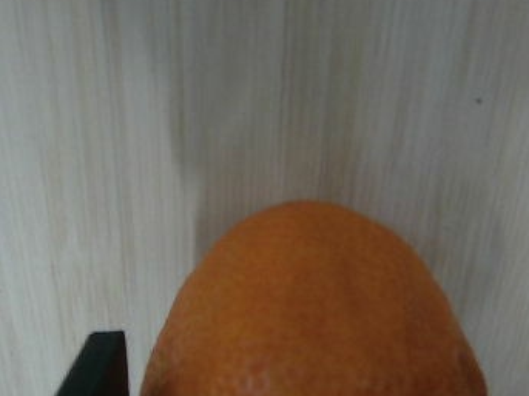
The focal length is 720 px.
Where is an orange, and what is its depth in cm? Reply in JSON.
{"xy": [312, 359], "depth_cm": 13.1}
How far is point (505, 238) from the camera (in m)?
0.179
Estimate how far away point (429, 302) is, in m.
0.150
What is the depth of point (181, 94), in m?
0.164
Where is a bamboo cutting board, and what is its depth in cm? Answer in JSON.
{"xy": [62, 57], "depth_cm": 16.1}
